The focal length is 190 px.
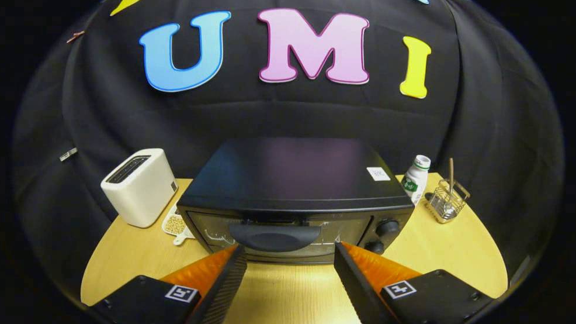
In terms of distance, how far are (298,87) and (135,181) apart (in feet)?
1.925

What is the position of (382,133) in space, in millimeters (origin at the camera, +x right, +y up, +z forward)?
(397, 140, 728)

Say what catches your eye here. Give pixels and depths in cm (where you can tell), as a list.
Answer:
- toaster oven [294,196]: 22.7 cm
- small white bottle [416,178]: 36.0 cm
- wire basket [446,200]
- white slot toaster [141,186]: 36.6 cm
- dark curved handle [274,236]: 19.1 cm
- whole tabletop [285,307]: 22.6 cm

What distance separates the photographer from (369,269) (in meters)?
0.096

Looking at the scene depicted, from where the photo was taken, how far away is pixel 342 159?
12.10 inches

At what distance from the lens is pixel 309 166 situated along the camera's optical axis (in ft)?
0.947

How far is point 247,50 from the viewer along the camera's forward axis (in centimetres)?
52.6

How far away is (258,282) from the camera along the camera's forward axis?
274 millimetres

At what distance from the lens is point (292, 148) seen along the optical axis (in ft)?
1.130

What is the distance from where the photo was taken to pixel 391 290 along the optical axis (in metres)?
0.060

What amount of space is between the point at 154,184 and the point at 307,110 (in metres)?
0.565

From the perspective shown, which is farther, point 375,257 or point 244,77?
point 244,77

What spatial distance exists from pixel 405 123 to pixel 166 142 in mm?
1017

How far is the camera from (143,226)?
368 mm

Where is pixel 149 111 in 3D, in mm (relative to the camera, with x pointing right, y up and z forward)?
(-554, 238, 594)

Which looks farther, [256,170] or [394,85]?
[394,85]

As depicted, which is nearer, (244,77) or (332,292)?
(332,292)

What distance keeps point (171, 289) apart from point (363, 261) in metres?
0.122
